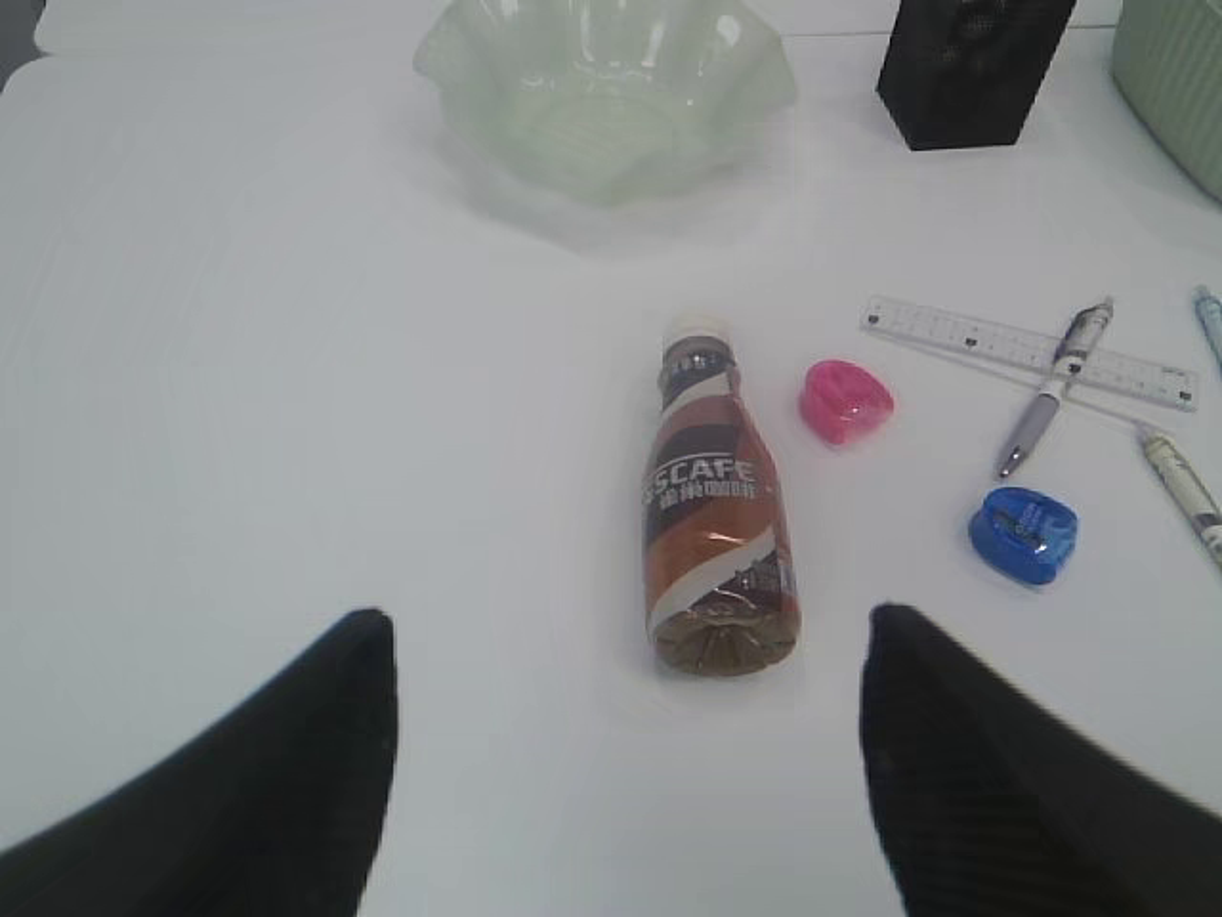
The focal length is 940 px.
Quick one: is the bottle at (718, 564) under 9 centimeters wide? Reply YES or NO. YES
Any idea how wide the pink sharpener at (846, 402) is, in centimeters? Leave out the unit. 4.1
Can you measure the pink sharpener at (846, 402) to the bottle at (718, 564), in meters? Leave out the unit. 0.143
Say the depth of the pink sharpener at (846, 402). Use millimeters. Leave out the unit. 444
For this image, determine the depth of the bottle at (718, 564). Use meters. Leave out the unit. 0.338
